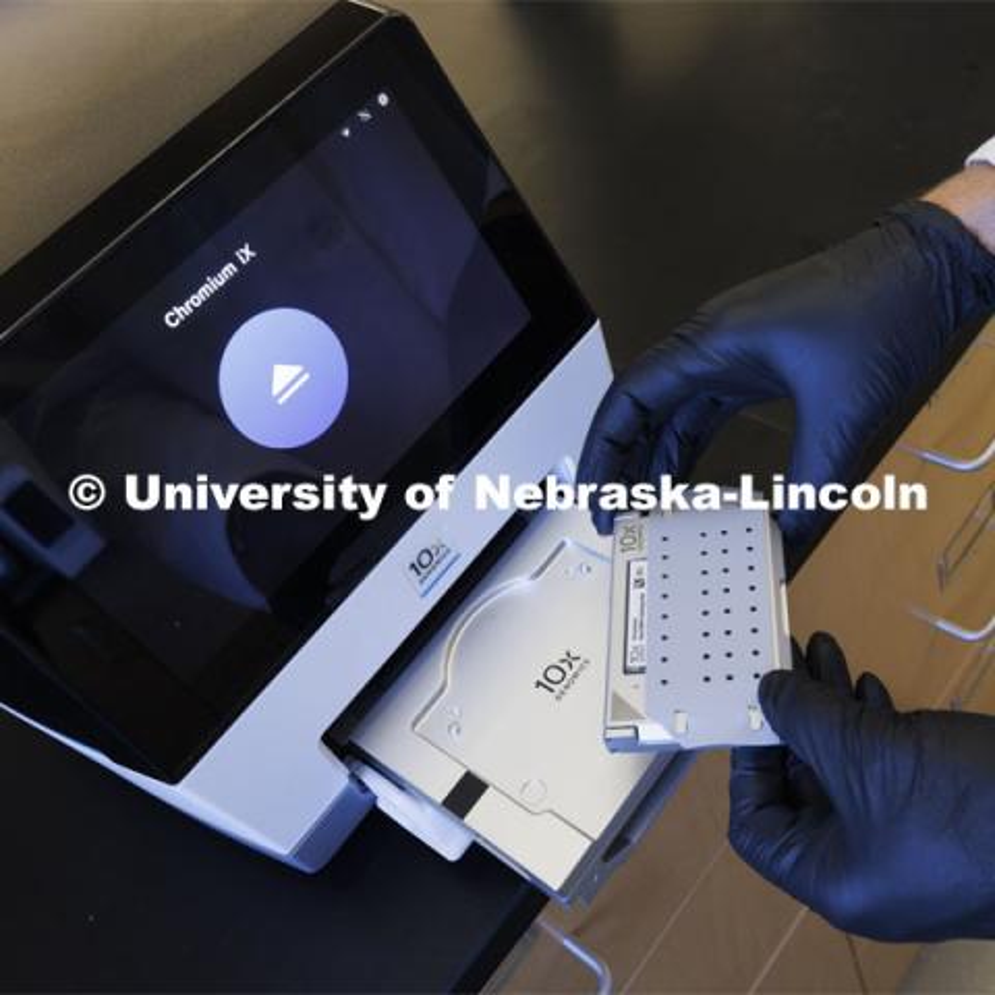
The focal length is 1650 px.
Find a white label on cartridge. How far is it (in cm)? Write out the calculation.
Pixel: (637, 618)
Edges: (635, 672), (637, 560)
Apparent span = sqrt((637 - 635)**2 + (672 - 560)**2) = 112 px
Physical span ~ 5.4 cm
Distance from the camera = focal length * physical span / apparent span = 1650 * 5.4 / 112 = 79.6 cm
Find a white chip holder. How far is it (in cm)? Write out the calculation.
Pixel: (695, 629)
Edges: (674, 749), (724, 498)
Apparent span = sqrt((724 - 674)**2 + (749 - 498)**2) = 256 px
Physical span ~ 12.1 cm
Distance from the camera = focal length * physical span / apparent span = 1650 * 12.1 / 256 = 78.0 cm
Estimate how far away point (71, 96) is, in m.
0.735
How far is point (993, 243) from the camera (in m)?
0.907
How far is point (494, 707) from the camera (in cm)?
79.4
